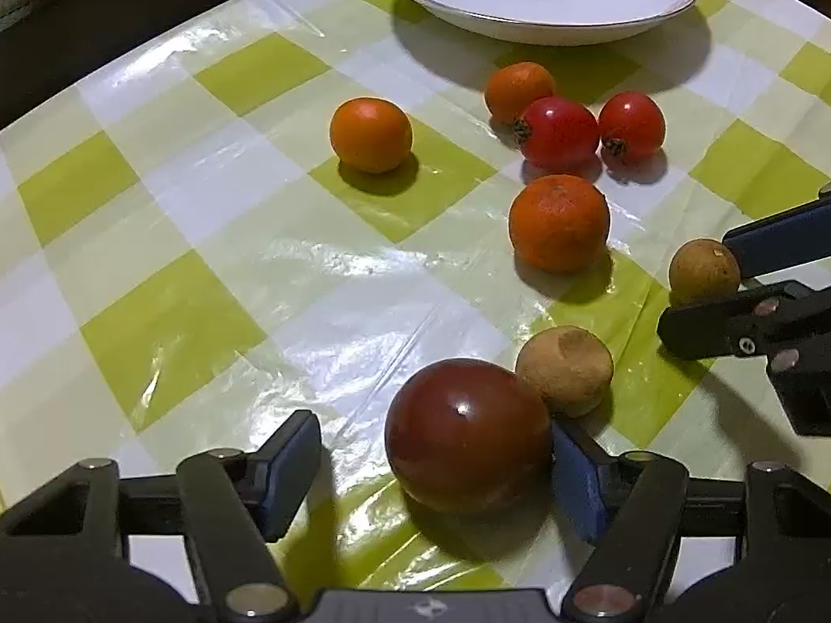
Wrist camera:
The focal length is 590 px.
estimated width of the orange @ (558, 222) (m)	0.035
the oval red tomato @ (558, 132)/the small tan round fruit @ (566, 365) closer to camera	small tan round fruit
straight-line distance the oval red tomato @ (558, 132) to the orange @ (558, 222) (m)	0.049
